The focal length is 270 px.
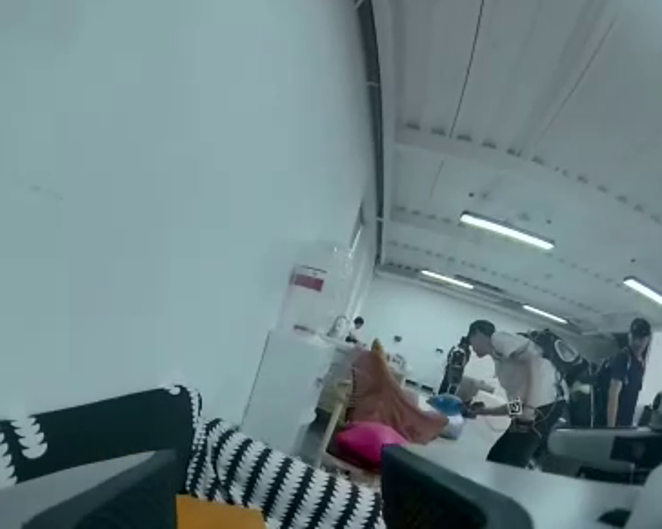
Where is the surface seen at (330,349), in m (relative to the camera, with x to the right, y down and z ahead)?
(0.002, 0.372, 1.168)

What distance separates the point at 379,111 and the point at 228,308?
1873mm

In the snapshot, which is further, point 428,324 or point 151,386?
point 428,324

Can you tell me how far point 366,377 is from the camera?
60.26 inches

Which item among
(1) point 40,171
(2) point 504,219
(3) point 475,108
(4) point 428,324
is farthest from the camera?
(4) point 428,324

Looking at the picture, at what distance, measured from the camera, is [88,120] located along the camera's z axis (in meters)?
0.295

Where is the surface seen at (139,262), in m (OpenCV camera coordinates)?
(-0.352, -0.016, 0.438)

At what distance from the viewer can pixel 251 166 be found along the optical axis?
75.9 cm

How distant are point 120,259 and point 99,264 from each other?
0.148ft

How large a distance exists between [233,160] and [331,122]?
826 mm

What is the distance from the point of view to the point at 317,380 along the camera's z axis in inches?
43.38

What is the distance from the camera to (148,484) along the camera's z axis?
1.87 inches

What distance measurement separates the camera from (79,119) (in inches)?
11.03

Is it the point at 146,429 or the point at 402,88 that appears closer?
the point at 146,429

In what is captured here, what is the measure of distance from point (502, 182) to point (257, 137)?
242.6cm

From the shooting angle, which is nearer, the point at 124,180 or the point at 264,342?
the point at 124,180

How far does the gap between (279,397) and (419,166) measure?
2.394 meters

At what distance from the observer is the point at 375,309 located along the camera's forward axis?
498.4 centimetres

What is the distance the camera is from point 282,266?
115.9cm

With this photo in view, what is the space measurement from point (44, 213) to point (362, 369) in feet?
5.200

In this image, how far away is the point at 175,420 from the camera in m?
0.506

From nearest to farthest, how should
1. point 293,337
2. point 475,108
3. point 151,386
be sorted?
point 151,386
point 293,337
point 475,108

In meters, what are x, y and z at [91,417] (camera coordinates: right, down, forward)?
(-0.413, 0.254, 0.317)
